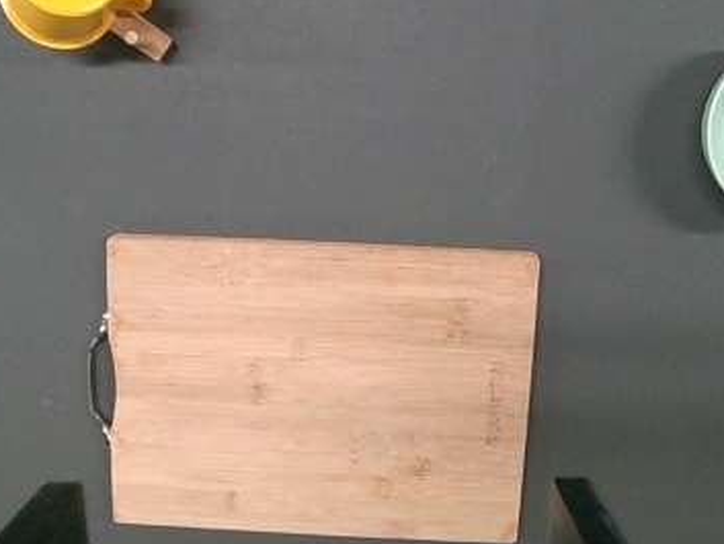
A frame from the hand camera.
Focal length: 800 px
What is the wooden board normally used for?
Cutting and chopping food
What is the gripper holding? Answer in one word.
Nothing
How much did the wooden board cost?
Can't tell from the photo
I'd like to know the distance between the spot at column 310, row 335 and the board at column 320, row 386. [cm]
4.2
